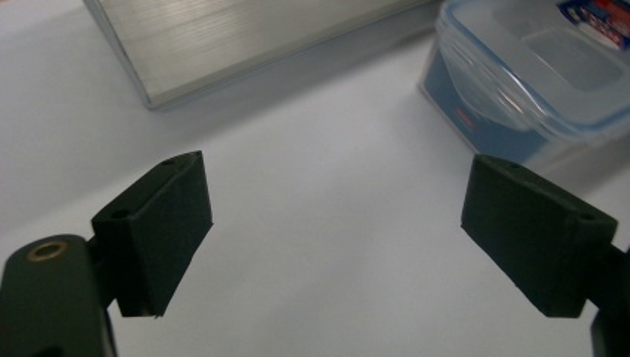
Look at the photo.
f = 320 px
viewer distance to the container at pixel (535, 82) ... 7 inches
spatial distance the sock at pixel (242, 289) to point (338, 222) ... not visible
